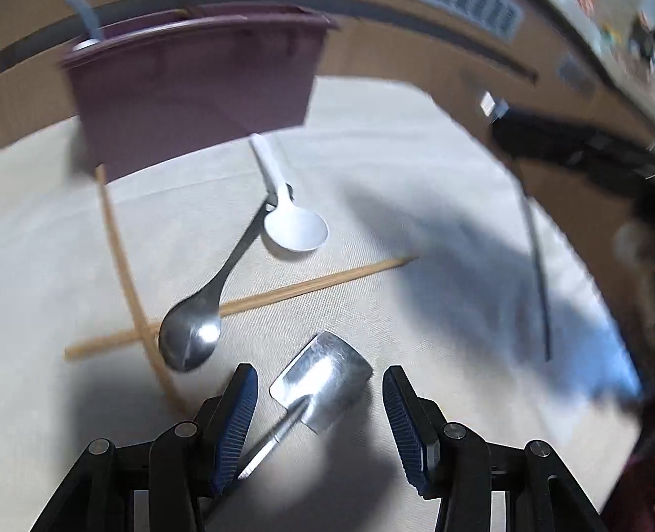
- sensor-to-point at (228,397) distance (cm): 8.9
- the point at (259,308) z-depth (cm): 14.5
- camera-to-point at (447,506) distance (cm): 4.7
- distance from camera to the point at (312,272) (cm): 16.3
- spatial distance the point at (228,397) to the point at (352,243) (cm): 11.7
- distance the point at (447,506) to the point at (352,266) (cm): 13.5
